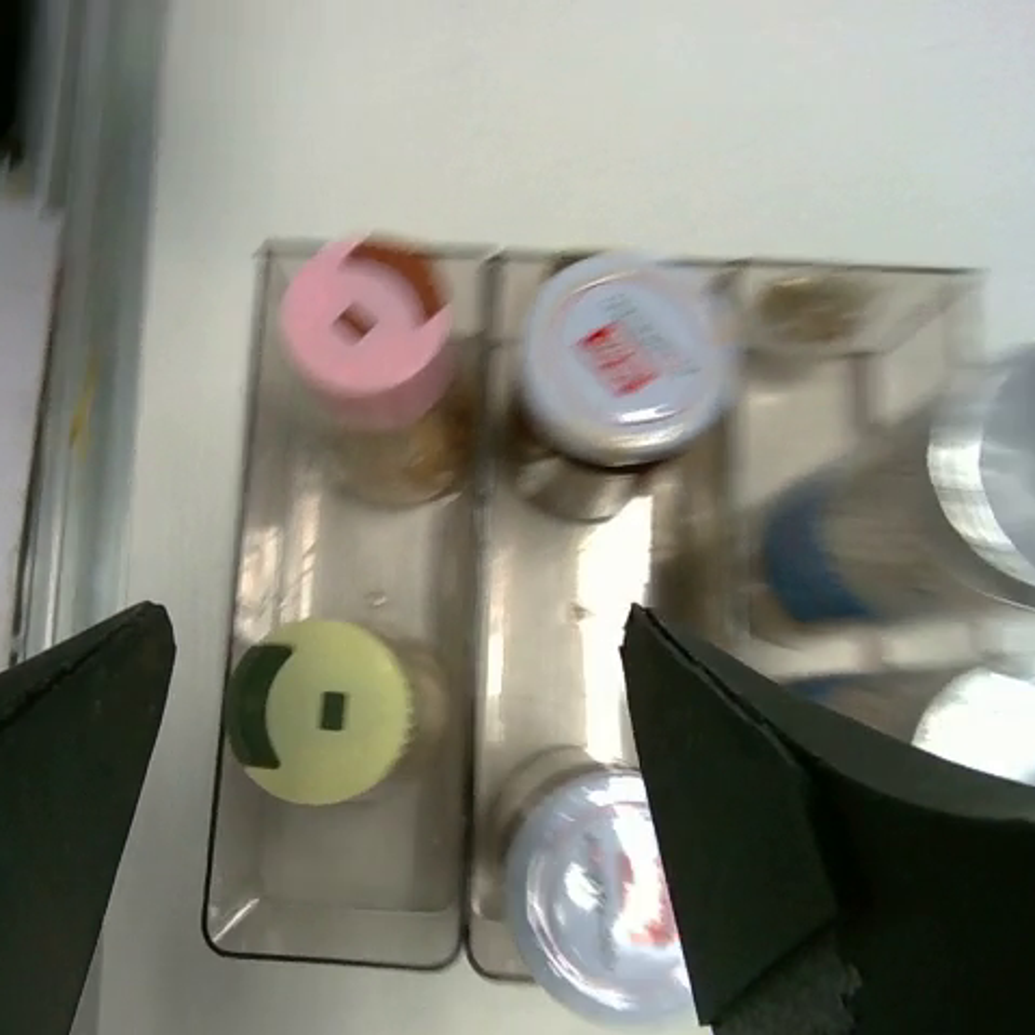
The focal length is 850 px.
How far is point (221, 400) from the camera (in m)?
0.346
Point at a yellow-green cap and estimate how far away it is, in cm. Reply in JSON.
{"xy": [318, 696], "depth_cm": 21.3}
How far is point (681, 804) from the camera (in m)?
0.118
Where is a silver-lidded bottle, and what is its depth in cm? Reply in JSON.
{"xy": [982, 506], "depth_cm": 17.4}
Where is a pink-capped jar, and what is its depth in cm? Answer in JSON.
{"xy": [368, 314], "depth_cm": 23.3}
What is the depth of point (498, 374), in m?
0.340
